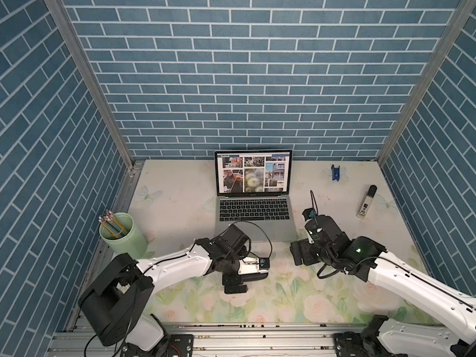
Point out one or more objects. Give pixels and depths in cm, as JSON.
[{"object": "blue binder clip", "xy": [335, 169], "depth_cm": 118.1}]
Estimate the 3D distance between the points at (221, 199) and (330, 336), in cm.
61.3
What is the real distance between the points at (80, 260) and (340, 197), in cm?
100.6
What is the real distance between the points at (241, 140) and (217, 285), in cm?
61.6
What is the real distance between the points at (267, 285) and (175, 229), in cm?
39.1
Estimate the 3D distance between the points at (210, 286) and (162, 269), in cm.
40.6
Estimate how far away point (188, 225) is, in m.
1.008
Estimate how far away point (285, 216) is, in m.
1.032
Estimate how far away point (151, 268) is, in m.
0.484
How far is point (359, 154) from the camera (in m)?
1.246
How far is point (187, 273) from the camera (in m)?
0.561
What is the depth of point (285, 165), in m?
1.033
